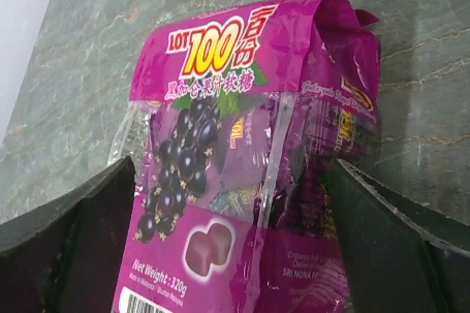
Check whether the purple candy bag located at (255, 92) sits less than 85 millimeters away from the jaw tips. Yes.
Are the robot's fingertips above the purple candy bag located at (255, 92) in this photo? No.
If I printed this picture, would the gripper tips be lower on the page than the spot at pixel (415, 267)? No.
